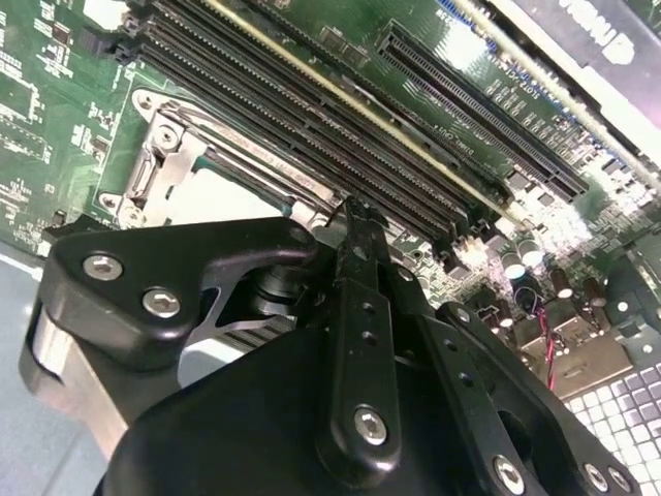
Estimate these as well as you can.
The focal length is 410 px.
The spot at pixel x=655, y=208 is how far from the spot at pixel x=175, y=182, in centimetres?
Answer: approximately 18.7 centimetres
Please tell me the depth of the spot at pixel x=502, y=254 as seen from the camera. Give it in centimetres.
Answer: approximately 17.8 centimetres
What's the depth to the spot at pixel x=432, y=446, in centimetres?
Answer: approximately 7.1 centimetres
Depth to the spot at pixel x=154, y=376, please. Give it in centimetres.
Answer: approximately 6.8 centimetres
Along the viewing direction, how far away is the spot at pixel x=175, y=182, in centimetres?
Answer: approximately 16.3 centimetres
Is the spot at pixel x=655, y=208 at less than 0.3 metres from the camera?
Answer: yes
